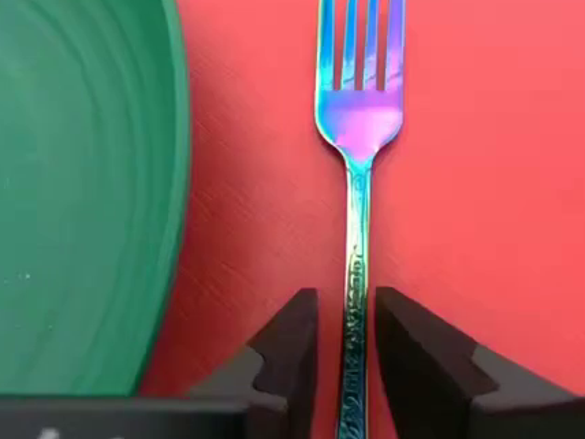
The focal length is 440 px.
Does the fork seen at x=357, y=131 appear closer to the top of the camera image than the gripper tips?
yes

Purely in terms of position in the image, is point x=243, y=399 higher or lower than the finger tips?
lower

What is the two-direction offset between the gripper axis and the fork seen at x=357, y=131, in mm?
4 right, 38 up

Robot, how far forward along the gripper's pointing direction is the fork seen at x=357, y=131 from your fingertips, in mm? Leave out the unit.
24

